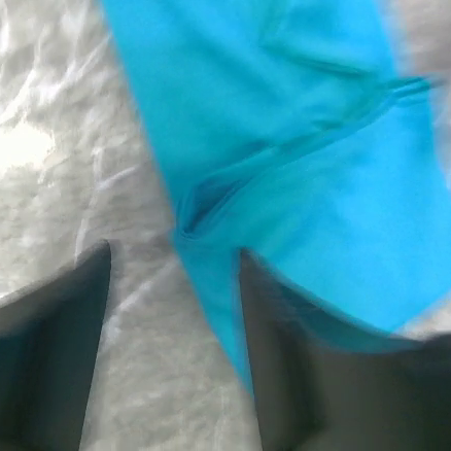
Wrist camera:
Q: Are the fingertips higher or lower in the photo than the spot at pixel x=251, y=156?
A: Lower.
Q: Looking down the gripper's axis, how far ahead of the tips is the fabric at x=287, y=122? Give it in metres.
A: 0.138 m.
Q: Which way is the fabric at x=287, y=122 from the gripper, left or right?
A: Right.
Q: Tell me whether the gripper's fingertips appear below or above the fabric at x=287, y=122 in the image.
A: Below.
